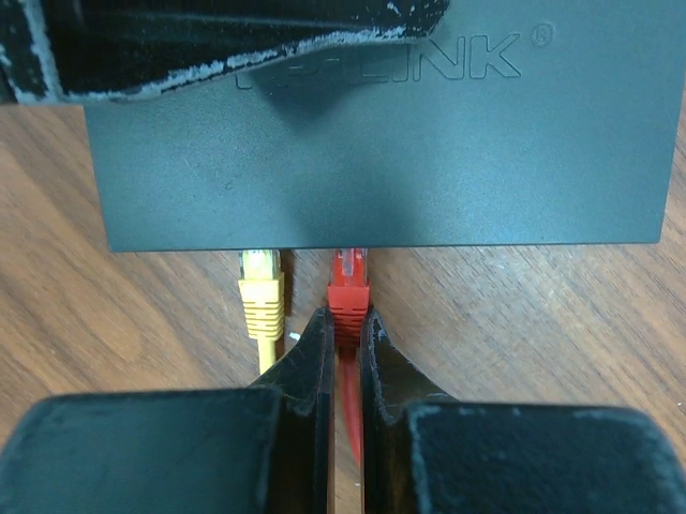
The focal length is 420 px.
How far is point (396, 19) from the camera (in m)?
0.087
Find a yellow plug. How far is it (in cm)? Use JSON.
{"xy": [261, 283], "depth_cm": 13.0}
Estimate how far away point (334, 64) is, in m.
0.105
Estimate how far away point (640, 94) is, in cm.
10.4
